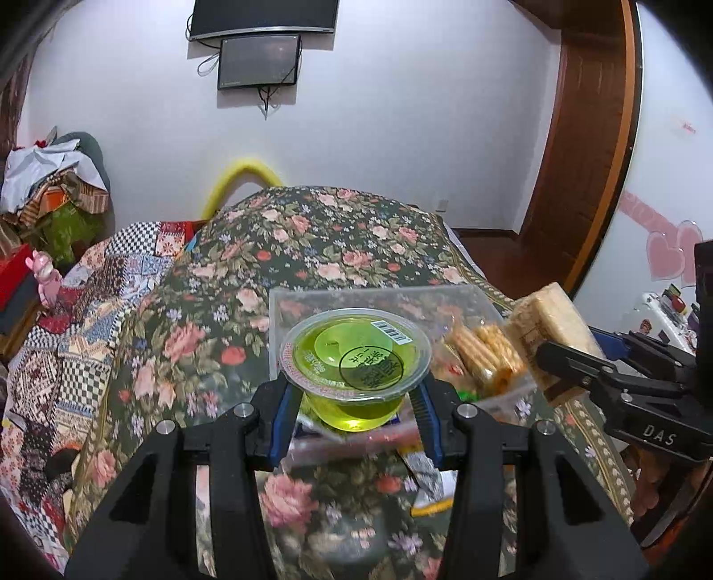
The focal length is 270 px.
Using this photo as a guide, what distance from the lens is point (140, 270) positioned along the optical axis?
0.687 meters

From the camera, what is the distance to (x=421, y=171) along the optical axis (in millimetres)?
1596

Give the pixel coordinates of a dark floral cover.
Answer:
[312,232]

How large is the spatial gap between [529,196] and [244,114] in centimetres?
214.7

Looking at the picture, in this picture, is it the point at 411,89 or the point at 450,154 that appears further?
the point at 450,154

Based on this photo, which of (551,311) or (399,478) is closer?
(551,311)

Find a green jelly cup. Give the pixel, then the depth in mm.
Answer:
(355,362), 100 mm

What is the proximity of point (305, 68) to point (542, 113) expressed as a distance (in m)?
1.800

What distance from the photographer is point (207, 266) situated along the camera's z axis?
48.2 centimetres

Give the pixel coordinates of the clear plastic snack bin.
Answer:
[285, 303]

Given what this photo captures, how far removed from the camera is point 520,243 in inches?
80.58

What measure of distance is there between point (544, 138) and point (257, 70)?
2049 millimetres

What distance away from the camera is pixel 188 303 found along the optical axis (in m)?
0.340

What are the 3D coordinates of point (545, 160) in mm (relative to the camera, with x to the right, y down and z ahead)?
(1482, -1000, 1607)

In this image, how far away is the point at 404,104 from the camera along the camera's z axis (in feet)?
4.227

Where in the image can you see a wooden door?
[588, 134]

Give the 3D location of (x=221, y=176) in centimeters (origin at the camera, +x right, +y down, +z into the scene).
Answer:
(-72.7, -60.2, 125.7)

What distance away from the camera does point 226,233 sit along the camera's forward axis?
0.539 metres

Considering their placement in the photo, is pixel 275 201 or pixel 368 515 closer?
pixel 368 515

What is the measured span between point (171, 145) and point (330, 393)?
61.87 inches

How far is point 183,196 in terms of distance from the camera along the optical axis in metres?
1.245
